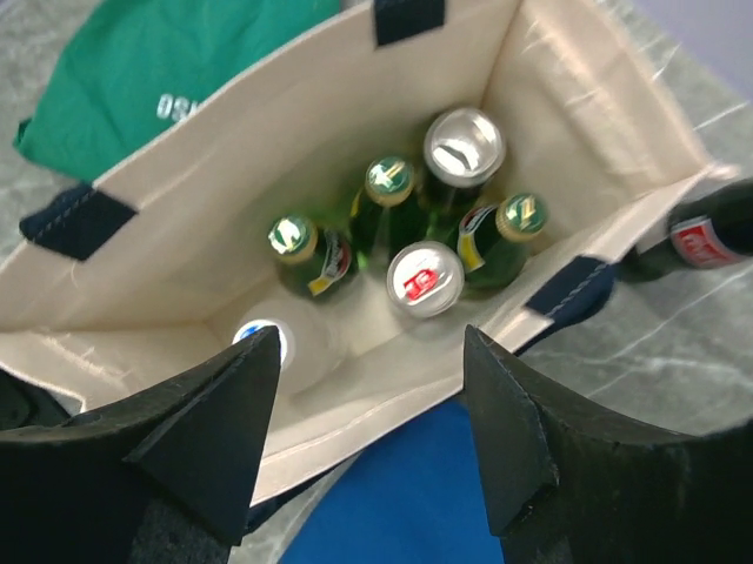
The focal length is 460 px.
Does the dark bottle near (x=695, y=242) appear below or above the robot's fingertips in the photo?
above
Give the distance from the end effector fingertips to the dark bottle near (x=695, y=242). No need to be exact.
29 centimetres
